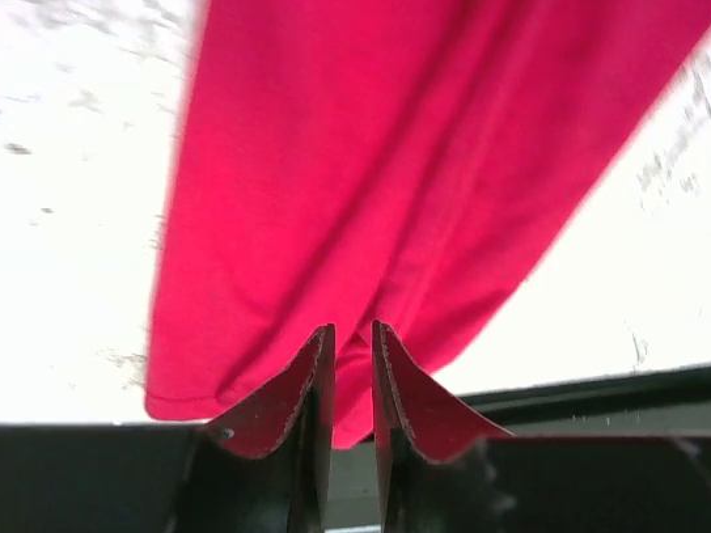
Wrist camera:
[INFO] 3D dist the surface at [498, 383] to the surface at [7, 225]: 30 cm.
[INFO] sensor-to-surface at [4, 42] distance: 22 cm.
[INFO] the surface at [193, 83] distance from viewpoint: 22 cm.
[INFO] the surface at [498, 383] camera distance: 34 cm.
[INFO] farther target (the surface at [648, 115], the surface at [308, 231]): The surface at [308, 231].
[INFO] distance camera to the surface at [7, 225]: 27 cm.
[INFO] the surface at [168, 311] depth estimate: 30 cm.
